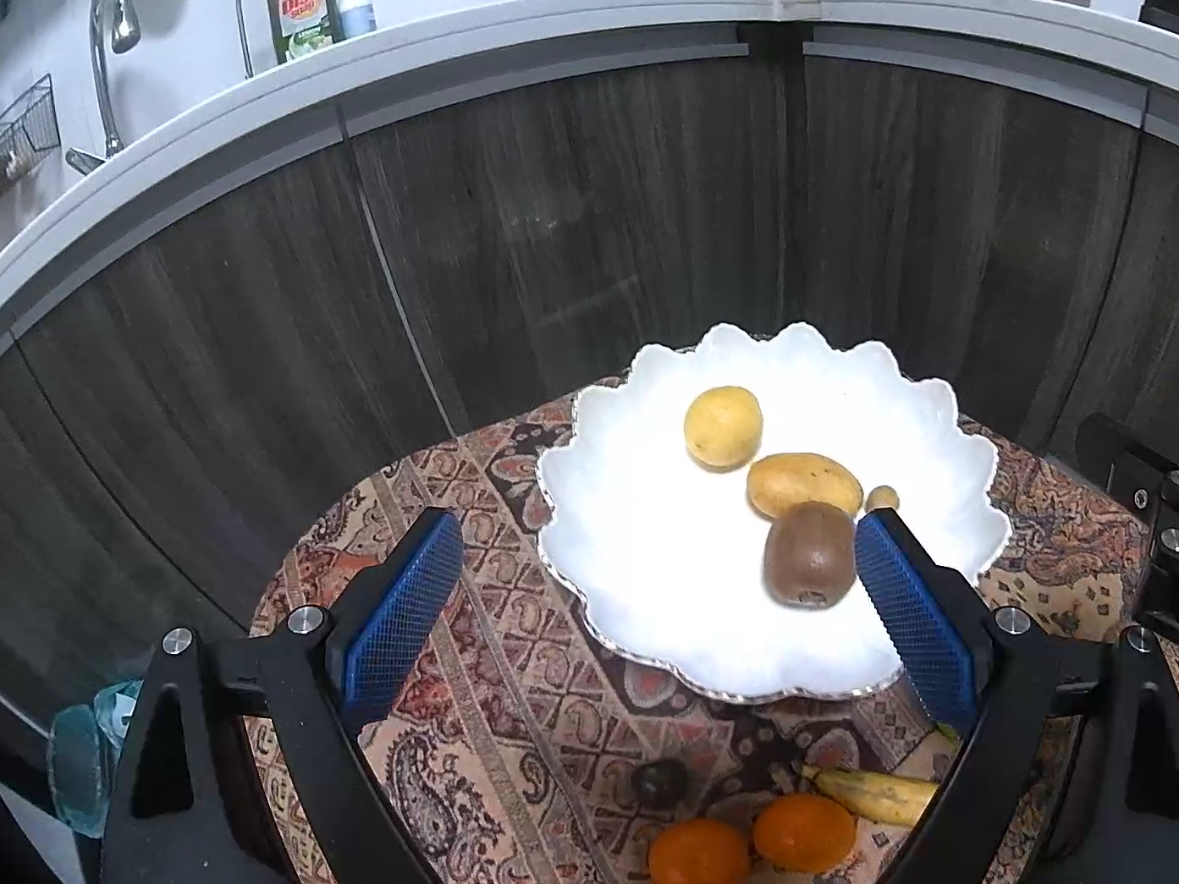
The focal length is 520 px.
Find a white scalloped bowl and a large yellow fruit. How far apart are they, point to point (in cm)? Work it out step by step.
White scalloped bowl: at (657, 540), depth ≈ 32.5 cm
Large yellow fruit: at (723, 422), depth ≈ 34.8 cm
Gap in the image plane ≈ 8.8 cm
Depth gap = 34.8 - 32.5 = 2.3 cm
Straight-line distance = √(gap in the image plane² + depth gap²) = √(8.8² + 2.3²) = 9.1 cm
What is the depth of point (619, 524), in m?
0.33
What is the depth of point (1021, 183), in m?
0.32
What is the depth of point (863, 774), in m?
0.18
